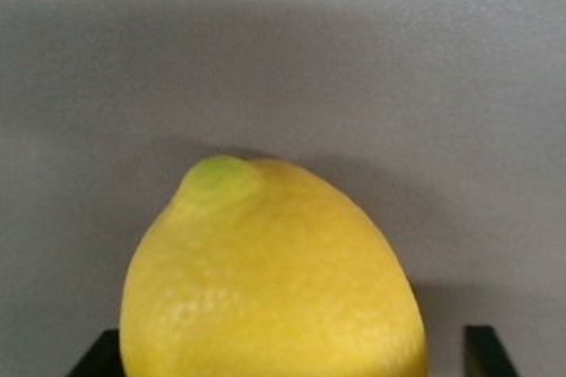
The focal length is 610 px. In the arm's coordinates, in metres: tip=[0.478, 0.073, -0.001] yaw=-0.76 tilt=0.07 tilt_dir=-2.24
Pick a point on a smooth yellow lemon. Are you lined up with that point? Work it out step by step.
Smooth yellow lemon: at (276, 328)
Where the gripper would land: (299, 343)
Error right in the picture ~ -0.001 m
Error up in the picture ~ 0.029 m
Picture right, in the arm's axes = (cos(yaw), sin(yaw)) = (cos(-0.76), sin(-0.76)) = (0.725, -0.689)
Picture up, in the arm's axes = (-sin(yaw), cos(yaw)) = (0.689, 0.725)
Move = error right * picture right + error up * picture up = -0.001 * (0.725, -0.689) + 0.029 * (0.689, 0.725) = (0.019, 0.022) m
Target = tip + move = (0.478, 0.073) + (0.019, 0.022) = (0.497, 0.095) m
Distance to move = sqrt(0.019**2 + 0.022**2) = 0.029 m
Lined up (within 0.02 m)? 0.029 >= 0.02, so no
